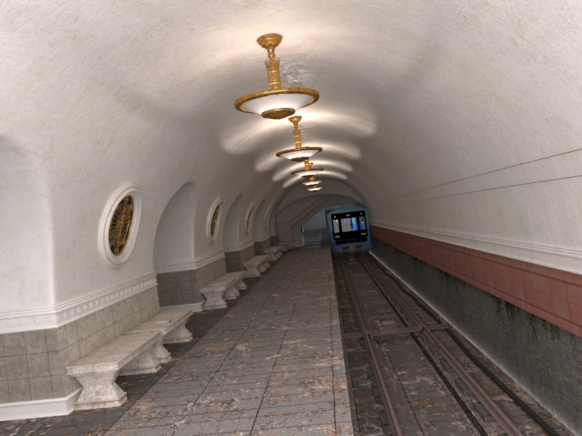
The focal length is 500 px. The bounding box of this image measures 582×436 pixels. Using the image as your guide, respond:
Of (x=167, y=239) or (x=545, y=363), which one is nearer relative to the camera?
(x=545, y=363)

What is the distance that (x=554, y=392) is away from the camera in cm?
629

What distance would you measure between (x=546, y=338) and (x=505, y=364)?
1946mm

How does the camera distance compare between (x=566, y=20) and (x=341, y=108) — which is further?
(x=341, y=108)

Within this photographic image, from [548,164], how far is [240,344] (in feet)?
16.6

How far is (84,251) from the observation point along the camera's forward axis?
636 cm

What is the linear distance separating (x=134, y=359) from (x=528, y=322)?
543 cm

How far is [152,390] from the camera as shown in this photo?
6.12 metres

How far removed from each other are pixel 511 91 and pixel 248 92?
168 inches

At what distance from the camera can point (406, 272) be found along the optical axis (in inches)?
698

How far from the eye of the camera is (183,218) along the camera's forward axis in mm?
11468

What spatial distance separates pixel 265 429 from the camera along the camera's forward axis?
4569 millimetres

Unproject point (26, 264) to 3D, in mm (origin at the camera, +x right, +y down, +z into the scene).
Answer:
(-2943, 516, 5618)

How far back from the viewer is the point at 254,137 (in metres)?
11.4

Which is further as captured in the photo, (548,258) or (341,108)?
(341,108)

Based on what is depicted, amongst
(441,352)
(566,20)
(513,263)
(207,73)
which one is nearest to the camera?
(566,20)

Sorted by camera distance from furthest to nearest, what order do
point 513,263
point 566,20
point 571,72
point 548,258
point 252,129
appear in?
point 252,129, point 513,263, point 548,258, point 571,72, point 566,20

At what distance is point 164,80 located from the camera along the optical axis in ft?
19.4

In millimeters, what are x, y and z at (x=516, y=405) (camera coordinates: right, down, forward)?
(3081, 2554, 6873)

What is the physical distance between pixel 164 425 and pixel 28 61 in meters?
3.51

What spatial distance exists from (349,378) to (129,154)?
527 cm

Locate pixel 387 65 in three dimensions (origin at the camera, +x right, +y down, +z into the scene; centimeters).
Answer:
(123, -195, 642)

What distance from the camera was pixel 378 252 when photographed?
27.5 metres
